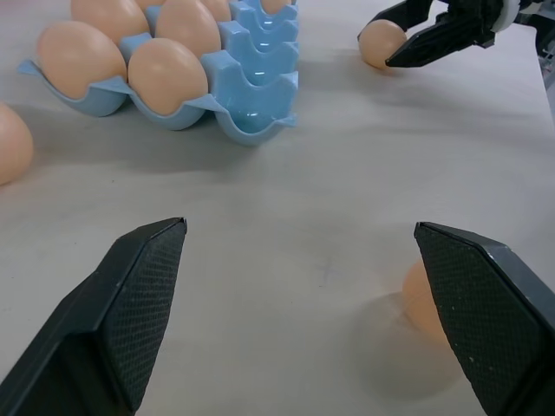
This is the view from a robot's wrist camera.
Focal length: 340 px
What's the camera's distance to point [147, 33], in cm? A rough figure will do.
20

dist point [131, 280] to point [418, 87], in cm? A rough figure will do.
29

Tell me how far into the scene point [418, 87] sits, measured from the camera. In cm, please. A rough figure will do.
29

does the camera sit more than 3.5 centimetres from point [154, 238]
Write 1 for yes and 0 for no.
1

